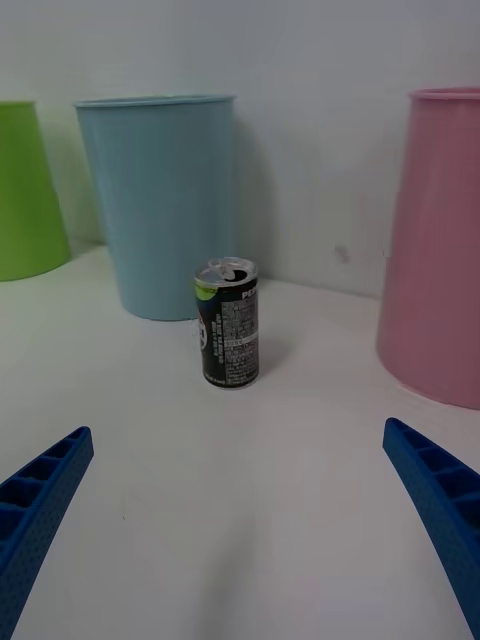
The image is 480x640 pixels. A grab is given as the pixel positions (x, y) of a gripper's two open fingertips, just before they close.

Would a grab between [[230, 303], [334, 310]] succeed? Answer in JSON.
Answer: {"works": false, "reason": "finger_hits_object"}

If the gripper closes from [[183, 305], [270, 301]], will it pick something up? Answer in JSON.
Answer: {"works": true}

